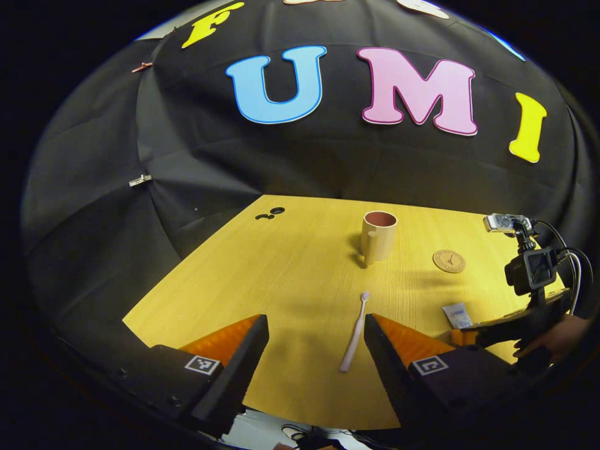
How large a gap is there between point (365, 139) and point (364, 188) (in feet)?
0.65

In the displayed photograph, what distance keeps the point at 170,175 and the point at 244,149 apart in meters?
0.33

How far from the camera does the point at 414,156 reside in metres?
0.51

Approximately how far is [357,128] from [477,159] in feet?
1.35

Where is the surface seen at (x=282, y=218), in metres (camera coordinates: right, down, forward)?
(-0.057, -0.025, 0.661)

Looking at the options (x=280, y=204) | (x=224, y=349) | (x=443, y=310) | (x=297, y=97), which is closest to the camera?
(x=224, y=349)

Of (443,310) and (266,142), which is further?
(266,142)

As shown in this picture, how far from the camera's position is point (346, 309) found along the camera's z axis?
1.059 ft

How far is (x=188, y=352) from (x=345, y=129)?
24.72 inches

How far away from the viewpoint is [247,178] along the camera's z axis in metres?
0.75

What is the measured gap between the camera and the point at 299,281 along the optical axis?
403 millimetres

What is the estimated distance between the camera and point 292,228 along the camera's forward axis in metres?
0.60

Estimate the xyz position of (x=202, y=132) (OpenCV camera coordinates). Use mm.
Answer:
(-388, -405, 636)

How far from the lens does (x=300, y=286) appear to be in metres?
0.39

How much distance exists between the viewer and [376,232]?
39.9cm

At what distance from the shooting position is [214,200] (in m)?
0.78

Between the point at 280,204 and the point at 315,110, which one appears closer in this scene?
the point at 315,110

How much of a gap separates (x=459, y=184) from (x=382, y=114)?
36.5cm

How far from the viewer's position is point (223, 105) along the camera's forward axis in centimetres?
54.3

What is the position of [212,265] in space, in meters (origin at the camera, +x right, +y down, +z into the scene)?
(-0.226, 0.116, 0.467)

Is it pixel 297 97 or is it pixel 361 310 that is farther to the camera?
pixel 297 97

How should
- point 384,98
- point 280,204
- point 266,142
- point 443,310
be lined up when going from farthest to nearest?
point 280,204 > point 266,142 > point 384,98 > point 443,310

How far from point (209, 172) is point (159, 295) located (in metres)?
0.56
